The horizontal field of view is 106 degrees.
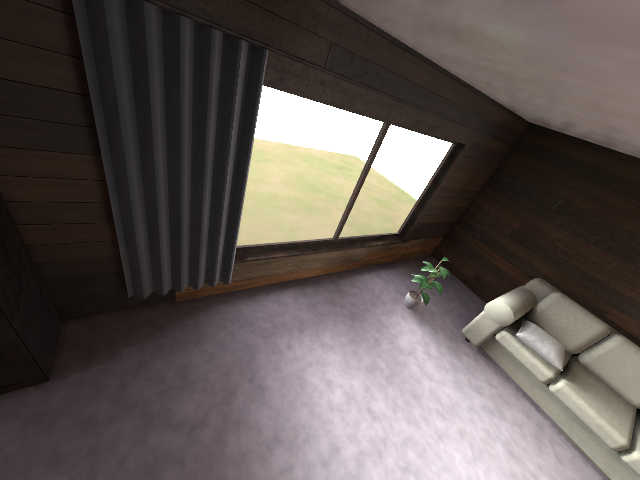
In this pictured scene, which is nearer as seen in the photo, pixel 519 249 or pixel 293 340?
pixel 293 340

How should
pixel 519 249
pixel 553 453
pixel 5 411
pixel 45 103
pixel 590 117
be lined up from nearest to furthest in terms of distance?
pixel 45 103 → pixel 5 411 → pixel 590 117 → pixel 553 453 → pixel 519 249

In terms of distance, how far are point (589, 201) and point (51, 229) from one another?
478.6 cm

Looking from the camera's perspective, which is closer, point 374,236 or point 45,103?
point 45,103

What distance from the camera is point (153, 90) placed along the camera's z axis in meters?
1.093

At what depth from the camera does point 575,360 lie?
2547mm

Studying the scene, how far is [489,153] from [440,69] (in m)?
1.731

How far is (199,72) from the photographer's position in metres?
1.158

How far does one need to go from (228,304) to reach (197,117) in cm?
161.4

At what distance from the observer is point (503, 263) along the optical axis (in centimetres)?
347.5

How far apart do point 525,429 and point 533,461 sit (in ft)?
0.849

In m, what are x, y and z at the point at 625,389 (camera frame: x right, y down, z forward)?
(2.848, 1.394, 2.253)

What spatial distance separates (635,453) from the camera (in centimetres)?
188.8

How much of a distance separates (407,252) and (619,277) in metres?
2.229

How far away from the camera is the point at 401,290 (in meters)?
3.279

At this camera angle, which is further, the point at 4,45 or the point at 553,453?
the point at 553,453

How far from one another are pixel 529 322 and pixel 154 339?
142.14 inches

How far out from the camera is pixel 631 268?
254.4 cm

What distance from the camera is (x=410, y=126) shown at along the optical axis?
7.001 feet

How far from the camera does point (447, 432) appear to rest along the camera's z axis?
6.520 feet

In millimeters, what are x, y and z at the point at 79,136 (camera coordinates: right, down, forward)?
(-1147, -494, 1153)

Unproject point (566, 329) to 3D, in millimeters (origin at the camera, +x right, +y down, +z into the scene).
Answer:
(2618, 951, 2567)

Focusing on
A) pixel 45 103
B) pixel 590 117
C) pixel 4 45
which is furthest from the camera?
pixel 590 117
